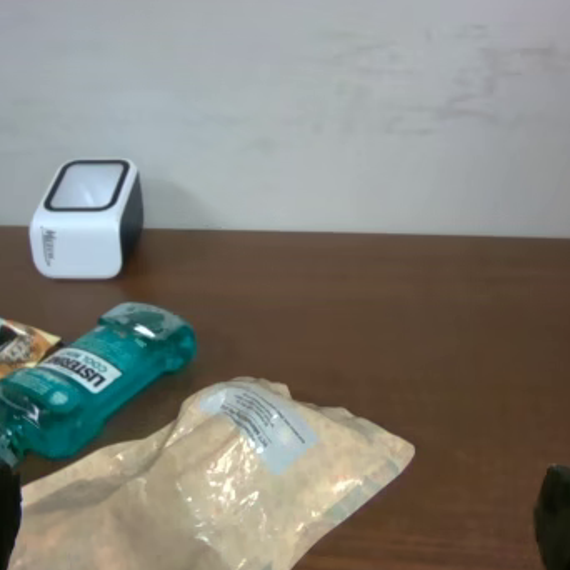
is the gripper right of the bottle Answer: yes
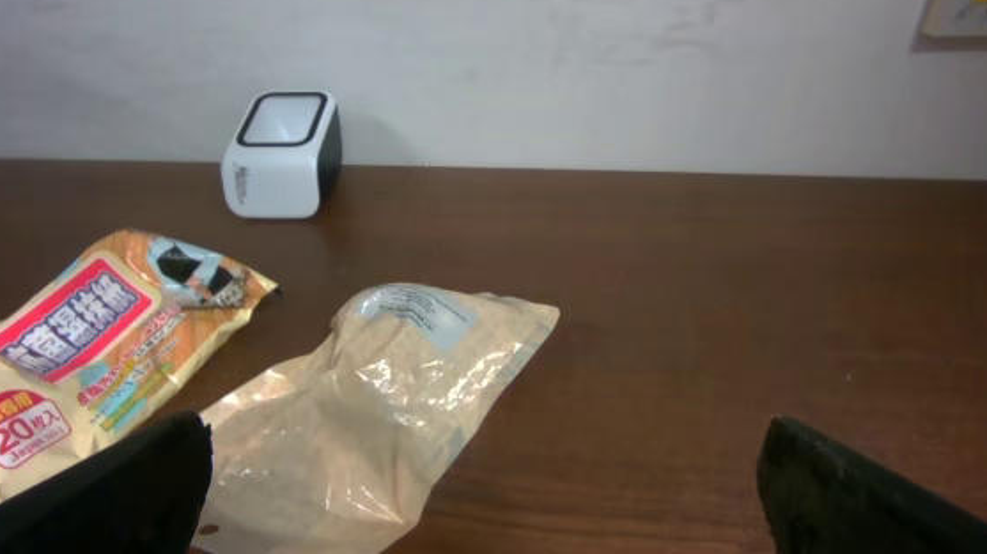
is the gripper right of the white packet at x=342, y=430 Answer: yes
